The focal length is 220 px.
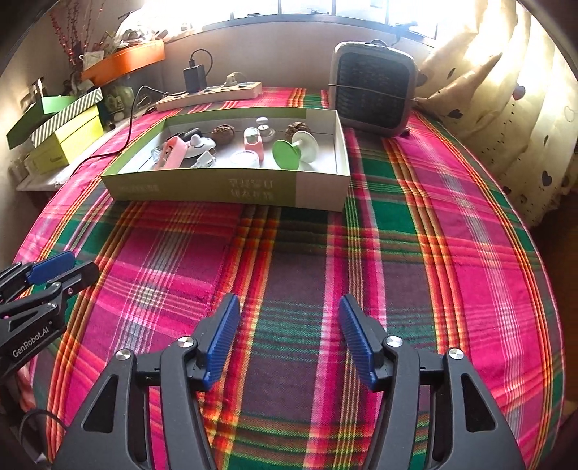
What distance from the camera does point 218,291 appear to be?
132mm

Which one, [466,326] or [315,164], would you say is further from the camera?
[315,164]

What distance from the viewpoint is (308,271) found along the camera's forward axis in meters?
0.141

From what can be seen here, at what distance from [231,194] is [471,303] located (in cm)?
20.7

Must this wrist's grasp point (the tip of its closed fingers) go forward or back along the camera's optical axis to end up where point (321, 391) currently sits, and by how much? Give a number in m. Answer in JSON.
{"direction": "back", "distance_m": 0.034}

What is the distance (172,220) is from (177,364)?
0.451ft

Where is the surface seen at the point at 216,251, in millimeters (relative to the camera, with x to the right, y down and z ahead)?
(-50, 6, 151)

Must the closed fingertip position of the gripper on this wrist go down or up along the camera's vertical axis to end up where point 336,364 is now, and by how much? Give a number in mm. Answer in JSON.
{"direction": "down", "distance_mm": 29}

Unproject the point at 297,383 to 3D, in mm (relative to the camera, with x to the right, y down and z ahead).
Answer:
(5, 73, 98)

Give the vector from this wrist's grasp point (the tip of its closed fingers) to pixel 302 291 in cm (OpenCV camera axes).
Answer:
(0.8, -0.7, 0.3)

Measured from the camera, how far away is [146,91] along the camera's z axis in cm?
45.8

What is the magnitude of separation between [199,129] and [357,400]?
1.013 ft

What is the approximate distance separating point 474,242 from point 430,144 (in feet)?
0.691

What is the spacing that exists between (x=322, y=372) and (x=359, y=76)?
0.314 m

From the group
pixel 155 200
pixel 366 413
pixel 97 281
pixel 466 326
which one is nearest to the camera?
pixel 366 413

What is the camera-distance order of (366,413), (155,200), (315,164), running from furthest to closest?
(315,164)
(155,200)
(366,413)

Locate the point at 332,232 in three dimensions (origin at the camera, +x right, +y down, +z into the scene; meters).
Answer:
(0.033, -0.007, 0.161)

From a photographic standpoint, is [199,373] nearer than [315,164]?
Yes

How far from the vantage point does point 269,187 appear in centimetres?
16.0

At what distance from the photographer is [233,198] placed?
6.85 inches

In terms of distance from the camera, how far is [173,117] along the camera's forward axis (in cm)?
25.0

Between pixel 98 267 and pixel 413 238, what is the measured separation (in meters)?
0.262

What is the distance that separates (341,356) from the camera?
0.107 meters

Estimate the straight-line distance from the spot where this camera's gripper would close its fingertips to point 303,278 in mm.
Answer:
18

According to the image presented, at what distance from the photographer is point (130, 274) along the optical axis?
137mm

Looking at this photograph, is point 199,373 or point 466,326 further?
point 466,326

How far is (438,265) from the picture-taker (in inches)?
5.54
